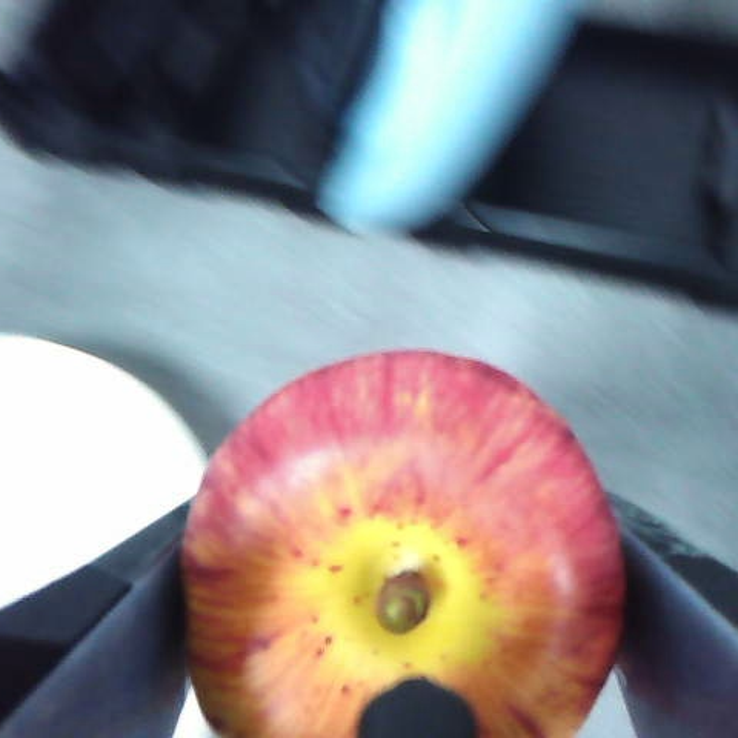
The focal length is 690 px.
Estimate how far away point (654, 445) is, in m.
0.25
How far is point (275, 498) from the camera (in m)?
0.09
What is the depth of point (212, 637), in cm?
9.3
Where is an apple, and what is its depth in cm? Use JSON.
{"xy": [402, 521], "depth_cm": 9.1}
